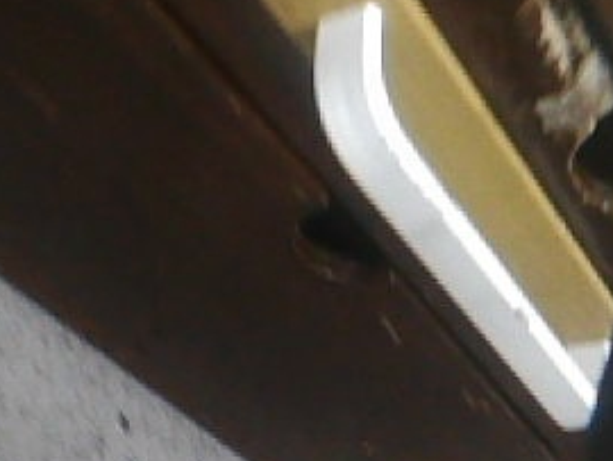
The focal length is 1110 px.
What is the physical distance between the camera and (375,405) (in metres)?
0.382

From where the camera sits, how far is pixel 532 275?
304 millimetres

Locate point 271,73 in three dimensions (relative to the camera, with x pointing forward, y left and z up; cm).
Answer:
(25.1, 0.8, 3.6)

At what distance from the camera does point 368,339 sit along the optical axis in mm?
342

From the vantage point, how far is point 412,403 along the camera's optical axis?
1.235ft

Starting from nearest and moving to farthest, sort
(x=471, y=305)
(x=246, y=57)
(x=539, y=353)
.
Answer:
1. (x=246, y=57)
2. (x=471, y=305)
3. (x=539, y=353)

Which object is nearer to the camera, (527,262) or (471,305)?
(471,305)

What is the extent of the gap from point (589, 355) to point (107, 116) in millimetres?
158

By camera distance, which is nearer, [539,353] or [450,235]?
[450,235]

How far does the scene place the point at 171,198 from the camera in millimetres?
294

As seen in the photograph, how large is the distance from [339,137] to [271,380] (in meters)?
0.163

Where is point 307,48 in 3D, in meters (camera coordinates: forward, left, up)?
(0.242, 0.000, 0.040)

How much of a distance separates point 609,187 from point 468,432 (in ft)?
0.441

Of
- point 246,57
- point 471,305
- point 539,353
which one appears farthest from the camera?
point 539,353

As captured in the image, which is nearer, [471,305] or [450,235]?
[450,235]

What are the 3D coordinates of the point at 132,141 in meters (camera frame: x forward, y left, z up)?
(0.275, 0.043, 0.022)

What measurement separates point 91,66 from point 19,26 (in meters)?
0.019

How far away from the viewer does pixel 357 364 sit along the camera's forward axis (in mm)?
358

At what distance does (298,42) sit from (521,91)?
0.170 ft

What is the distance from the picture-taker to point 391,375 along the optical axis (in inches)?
14.20

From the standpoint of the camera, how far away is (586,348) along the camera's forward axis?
33.1 centimetres

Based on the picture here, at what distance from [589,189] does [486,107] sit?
1.68 inches

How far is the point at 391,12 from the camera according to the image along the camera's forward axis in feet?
0.752
